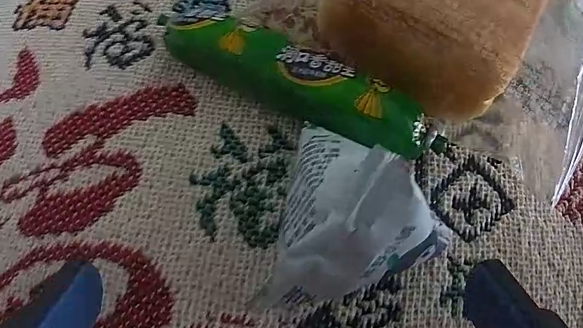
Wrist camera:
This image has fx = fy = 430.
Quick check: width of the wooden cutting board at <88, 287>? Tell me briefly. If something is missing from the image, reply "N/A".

N/A

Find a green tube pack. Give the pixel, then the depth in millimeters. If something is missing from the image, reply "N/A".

<297, 77>, 131 millimeters

